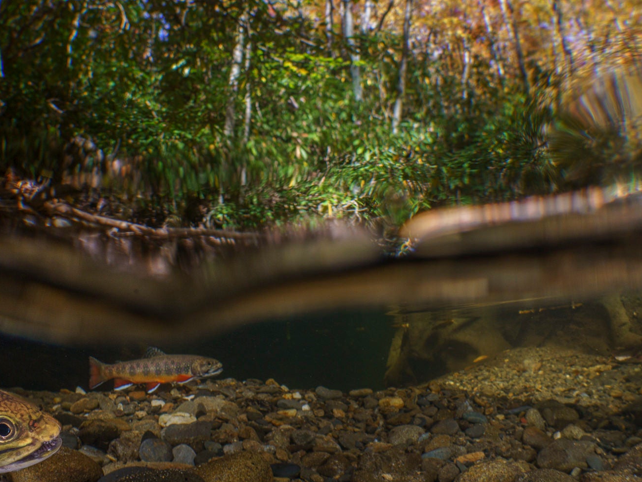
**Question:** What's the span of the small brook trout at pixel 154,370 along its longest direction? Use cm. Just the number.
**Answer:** 13.9

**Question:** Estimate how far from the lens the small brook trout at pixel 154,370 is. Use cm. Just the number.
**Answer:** 52.0

